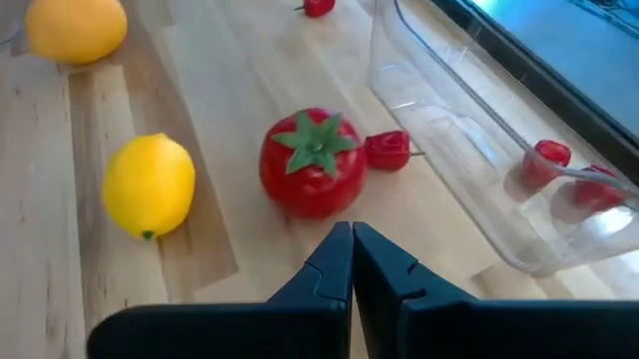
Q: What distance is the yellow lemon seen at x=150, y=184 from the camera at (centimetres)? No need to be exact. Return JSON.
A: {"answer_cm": 18}
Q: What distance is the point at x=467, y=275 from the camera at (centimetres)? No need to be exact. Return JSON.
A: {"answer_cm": 22}
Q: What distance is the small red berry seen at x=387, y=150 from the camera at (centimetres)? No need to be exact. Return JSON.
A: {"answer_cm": 24}
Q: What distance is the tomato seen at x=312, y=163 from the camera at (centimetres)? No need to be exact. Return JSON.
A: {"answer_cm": 18}
